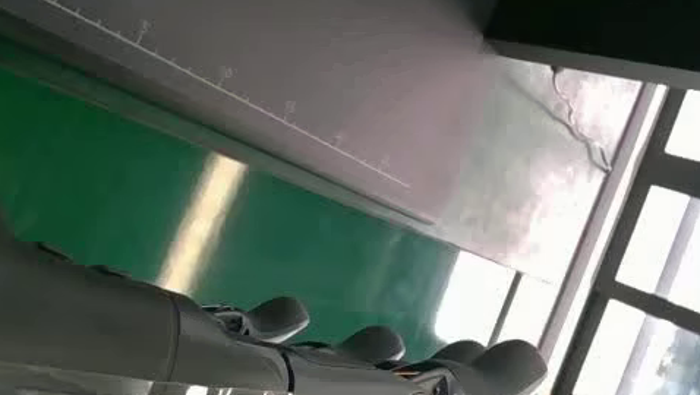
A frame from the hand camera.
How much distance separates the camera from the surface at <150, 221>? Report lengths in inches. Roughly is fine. Its depth is about 17 inches.
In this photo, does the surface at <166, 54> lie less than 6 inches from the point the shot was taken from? No.
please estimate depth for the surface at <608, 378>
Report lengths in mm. The camera is 2724 millimeters from the surface at <608, 378>.
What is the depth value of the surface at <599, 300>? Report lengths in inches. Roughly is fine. It's about 110 inches away.
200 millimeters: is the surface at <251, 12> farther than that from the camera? Yes.
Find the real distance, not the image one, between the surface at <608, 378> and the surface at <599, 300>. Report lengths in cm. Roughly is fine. Somewhere around 33 centimeters.
